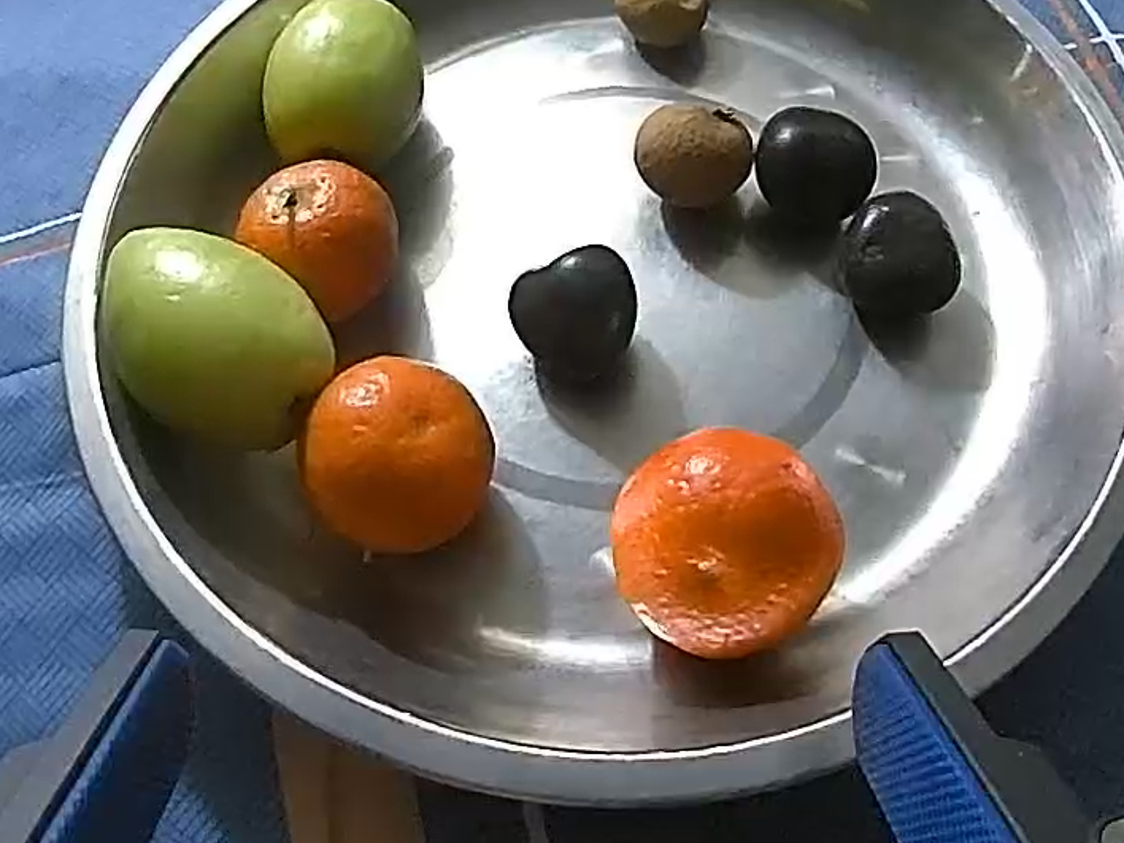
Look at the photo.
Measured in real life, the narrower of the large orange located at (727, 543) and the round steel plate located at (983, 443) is the large orange.
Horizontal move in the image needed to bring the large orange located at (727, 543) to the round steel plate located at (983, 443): right.
